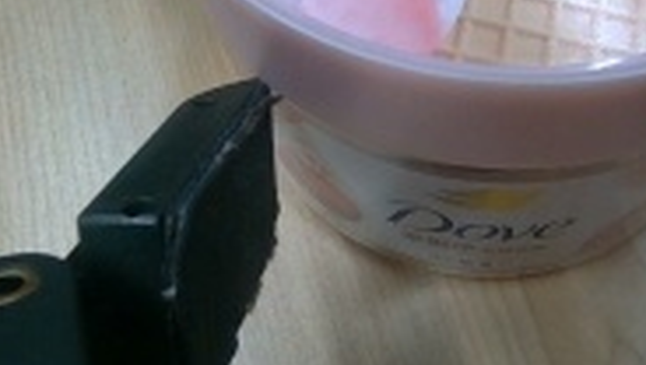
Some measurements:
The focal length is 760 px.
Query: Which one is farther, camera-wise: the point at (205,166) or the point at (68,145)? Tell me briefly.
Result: Farther: the point at (68,145)
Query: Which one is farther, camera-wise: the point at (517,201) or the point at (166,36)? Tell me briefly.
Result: Farther: the point at (166,36)
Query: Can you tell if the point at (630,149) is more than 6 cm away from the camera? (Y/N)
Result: Y
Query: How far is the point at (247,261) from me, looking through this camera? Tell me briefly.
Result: Close to 8.6 cm.
